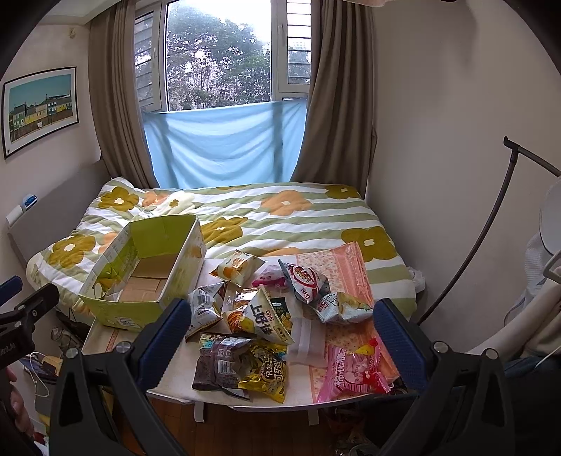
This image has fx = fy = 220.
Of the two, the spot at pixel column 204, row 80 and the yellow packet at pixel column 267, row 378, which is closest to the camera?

The yellow packet at pixel column 267, row 378.

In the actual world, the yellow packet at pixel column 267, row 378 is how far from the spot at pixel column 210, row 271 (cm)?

~33.1 cm.

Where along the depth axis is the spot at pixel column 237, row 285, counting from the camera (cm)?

~47.2 cm.

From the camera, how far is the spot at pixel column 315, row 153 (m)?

~1.460 m.

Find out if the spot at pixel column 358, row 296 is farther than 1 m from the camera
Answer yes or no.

No.

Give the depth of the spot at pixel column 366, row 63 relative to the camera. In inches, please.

~41.8 in.

